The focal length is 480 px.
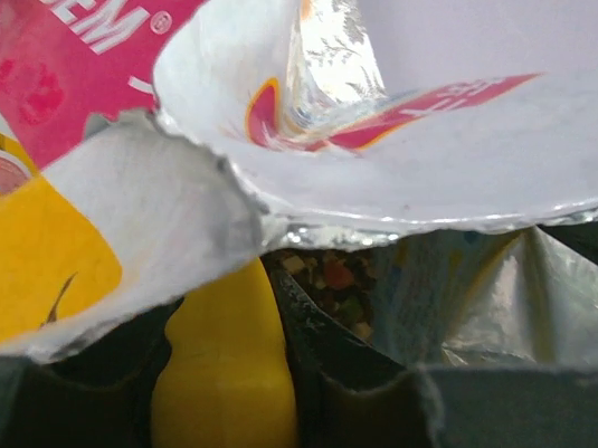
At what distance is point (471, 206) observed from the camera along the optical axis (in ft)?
0.240

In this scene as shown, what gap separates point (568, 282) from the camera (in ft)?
0.485

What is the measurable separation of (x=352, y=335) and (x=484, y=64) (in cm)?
58.2

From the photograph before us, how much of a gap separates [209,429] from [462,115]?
0.080 m

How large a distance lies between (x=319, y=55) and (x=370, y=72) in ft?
0.359

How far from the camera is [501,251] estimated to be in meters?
0.160

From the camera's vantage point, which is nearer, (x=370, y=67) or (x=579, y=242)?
(x=579, y=242)

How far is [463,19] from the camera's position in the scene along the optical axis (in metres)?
0.574

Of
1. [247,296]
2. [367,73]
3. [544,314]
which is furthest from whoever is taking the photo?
[367,73]

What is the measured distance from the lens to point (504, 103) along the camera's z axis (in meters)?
0.108

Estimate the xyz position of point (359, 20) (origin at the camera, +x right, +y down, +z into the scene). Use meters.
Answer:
(0.070, -0.243, 0.580)

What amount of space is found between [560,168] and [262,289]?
0.196 ft

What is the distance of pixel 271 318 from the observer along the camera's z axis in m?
0.094

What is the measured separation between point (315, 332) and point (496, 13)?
569 mm

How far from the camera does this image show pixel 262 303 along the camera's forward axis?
0.099 m

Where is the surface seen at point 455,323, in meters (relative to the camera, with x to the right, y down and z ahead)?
(0.054, 0.035, 0.175)

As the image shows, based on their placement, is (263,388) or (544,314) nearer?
(263,388)

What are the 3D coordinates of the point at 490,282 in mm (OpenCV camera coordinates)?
(62, 19, 165)

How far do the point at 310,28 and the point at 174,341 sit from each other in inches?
18.68

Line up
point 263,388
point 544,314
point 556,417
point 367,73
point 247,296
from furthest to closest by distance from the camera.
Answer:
point 367,73, point 544,314, point 247,296, point 263,388, point 556,417

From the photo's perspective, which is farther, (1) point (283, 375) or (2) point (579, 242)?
(2) point (579, 242)

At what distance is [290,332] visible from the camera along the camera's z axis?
0.092 metres

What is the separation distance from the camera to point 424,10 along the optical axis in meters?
0.586
